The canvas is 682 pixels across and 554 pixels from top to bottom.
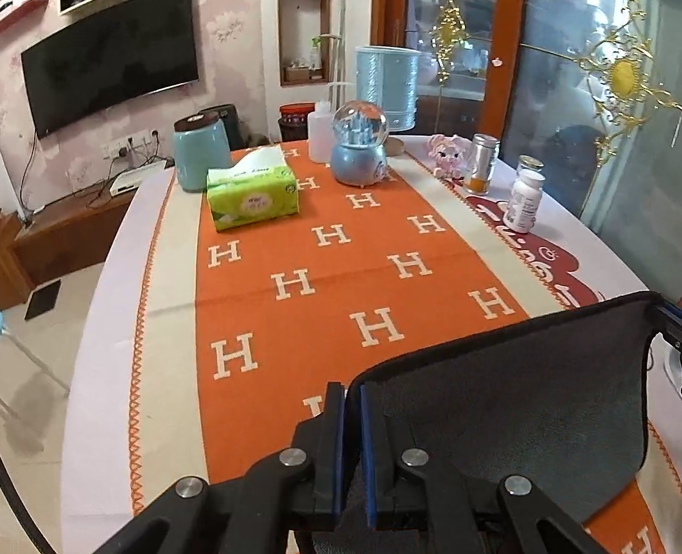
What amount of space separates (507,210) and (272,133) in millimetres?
1710

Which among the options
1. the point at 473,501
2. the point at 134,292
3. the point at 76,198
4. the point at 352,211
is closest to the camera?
the point at 473,501

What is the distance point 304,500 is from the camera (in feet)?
0.201

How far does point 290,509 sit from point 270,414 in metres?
0.225

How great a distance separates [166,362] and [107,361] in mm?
82

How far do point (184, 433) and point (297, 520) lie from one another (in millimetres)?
244

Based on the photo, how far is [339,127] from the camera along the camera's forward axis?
540 millimetres

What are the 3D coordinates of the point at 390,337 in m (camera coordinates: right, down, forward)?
(0.051, 0.062, 0.333)

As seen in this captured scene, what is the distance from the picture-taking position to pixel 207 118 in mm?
535

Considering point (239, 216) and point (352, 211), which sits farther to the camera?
point (352, 211)

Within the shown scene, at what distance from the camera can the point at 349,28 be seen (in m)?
1.470

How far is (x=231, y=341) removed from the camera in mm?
326

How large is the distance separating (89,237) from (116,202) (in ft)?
0.943

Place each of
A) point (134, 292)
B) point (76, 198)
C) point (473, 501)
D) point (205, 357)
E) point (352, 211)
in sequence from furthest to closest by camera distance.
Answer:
1. point (76, 198)
2. point (352, 211)
3. point (134, 292)
4. point (205, 357)
5. point (473, 501)

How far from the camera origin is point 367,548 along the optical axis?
15.5 cm

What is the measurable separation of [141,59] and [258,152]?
5.252 feet

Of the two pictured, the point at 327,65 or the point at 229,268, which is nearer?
the point at 229,268

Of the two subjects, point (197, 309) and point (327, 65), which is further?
point (327, 65)

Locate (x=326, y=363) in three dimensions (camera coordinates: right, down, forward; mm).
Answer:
(-14, 82, 309)

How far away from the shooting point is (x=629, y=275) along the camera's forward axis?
43.4 centimetres

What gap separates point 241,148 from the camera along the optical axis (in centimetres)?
184.7

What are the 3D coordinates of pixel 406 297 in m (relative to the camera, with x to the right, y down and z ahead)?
(0.076, 0.023, 0.378)

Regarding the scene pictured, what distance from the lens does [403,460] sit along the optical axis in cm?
6.9
